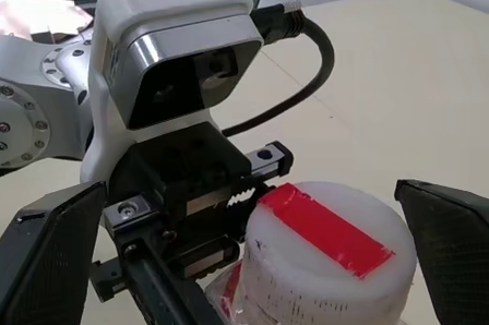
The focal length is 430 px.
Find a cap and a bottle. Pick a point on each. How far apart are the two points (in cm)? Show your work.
Cap: pixel (329, 262), depth ≈ 9.0 cm
Bottle: pixel (312, 303), depth ≈ 8.6 cm
Gap across the image ≈ 0.9 cm
Depth gap = 9.0 - 8.6 = 0.4 cm
Distance = sqrt(gap across the image^2 + depth gap^2) = sqrt(0.9^2 + 0.4^2) = 1.0 cm
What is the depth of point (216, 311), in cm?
11.6
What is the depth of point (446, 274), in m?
0.081
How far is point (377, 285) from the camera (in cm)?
8.7
